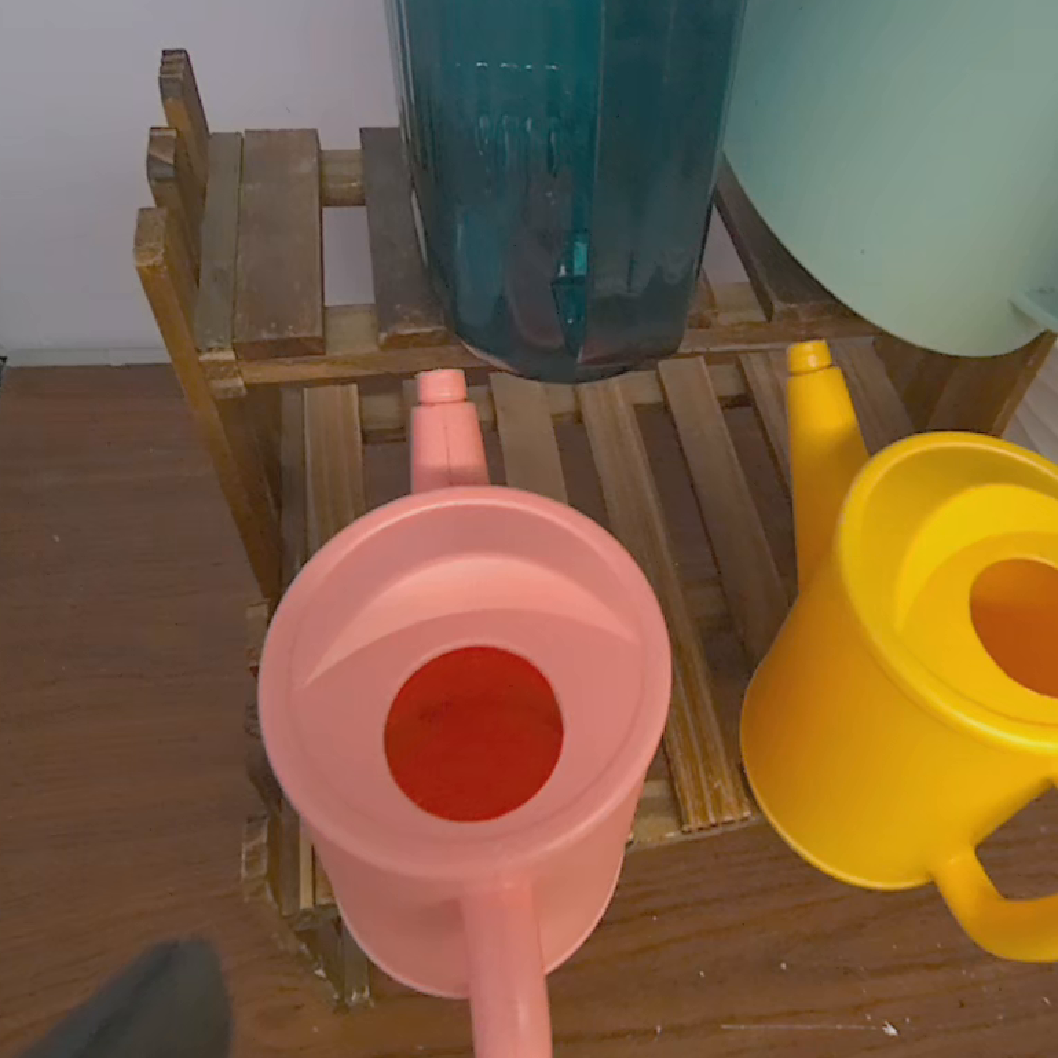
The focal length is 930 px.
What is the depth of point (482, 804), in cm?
21.1
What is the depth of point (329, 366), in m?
0.283
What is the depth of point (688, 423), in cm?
43.3
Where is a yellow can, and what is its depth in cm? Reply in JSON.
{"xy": [959, 676], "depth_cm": 23.9}
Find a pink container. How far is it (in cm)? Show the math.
Pixel: (464, 670)
Opposite edges: (260, 673), (636, 799)
Span in the image = sqrt((636 - 260)^2 + (799 - 673)^2) = 397 px
Real span: about 9.2 cm
Distance from the camera = focal length * real span / span in the image = 930 * 9.2 / 397 = 21.6 cm
